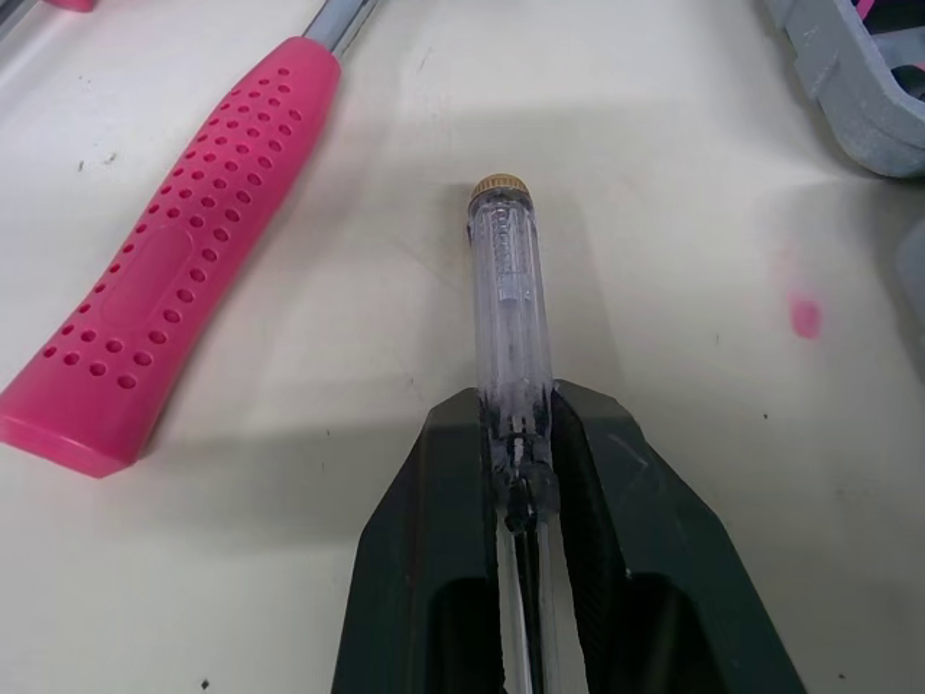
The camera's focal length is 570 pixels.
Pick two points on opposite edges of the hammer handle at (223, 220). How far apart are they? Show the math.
Real size ≈ 10.2 cm
Opposite edges: (45, 458), (341, 64)
Size in the image = √((341 − 45)² + (458 − 64)²) = 493 px
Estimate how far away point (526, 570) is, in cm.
8.2
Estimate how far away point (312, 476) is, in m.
0.099
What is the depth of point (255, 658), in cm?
8.8
